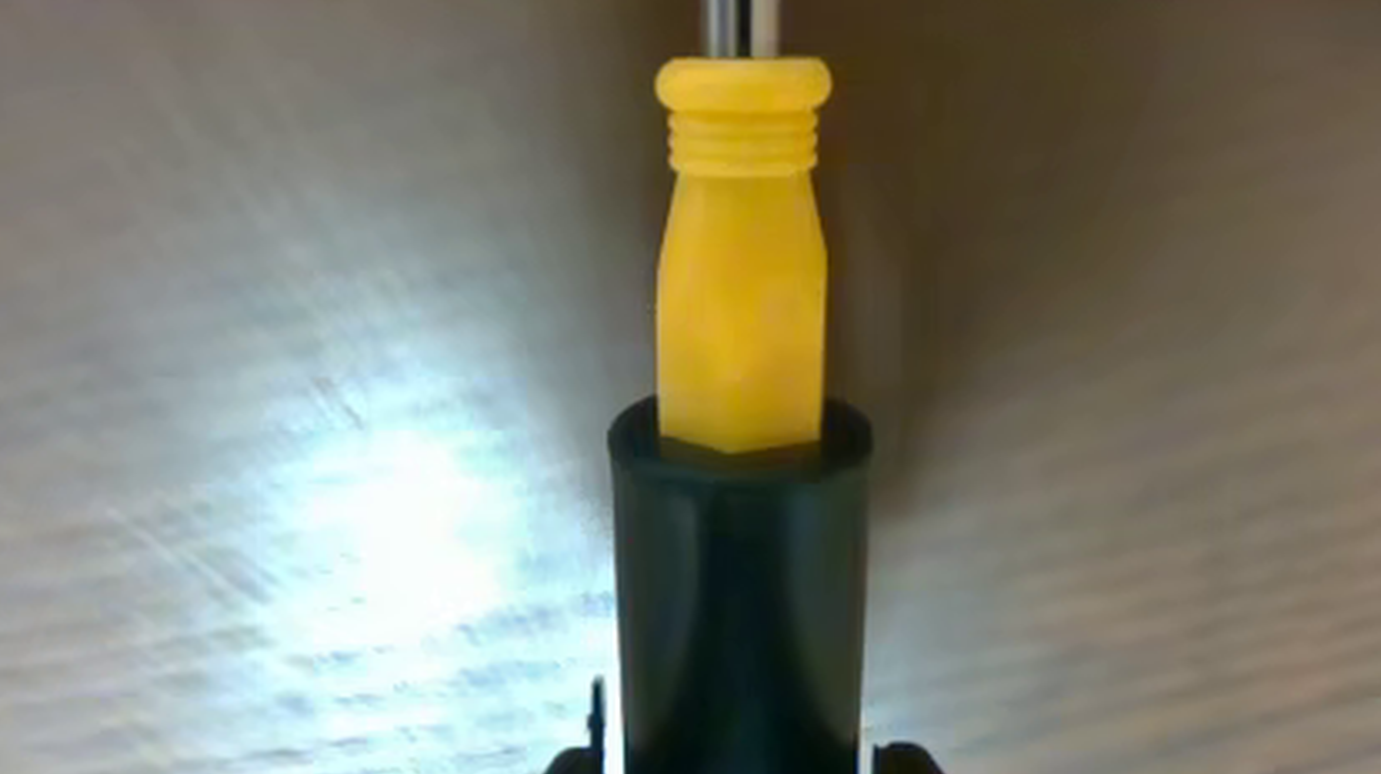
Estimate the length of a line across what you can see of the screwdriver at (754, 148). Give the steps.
Physical span ≈ 1.1 cm
Edge pixels: (672, 148), (815, 148)
Span in pixels = 815 − 672 = 143 px
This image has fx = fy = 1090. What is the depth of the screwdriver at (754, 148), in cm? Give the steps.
Depth = focal length × physical span / span in pixels = 1090 × 1.1 / 143 = 8.4 cm
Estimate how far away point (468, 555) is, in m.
0.115
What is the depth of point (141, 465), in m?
0.110
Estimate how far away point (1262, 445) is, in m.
0.110
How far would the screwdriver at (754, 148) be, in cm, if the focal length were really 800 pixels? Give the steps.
Depth = focal length × physical span / span in pixels = 800 × 1.1 / 143 = 6.2 cm
